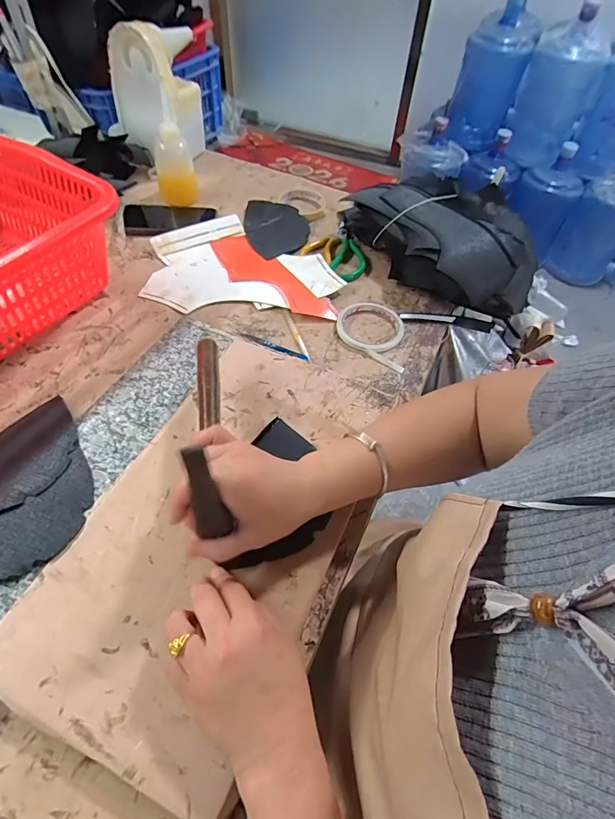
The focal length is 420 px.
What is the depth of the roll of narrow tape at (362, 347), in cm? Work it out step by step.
Opposite edges: (336, 333), (404, 369)
True size ≈ 10.7 cm
Apparent size = √((404 - 336)² + (369 - 333)²) = 77 px
Depth = focal length × true size / apparent size = 420 × 10.7 / 77 = 58.4 cm
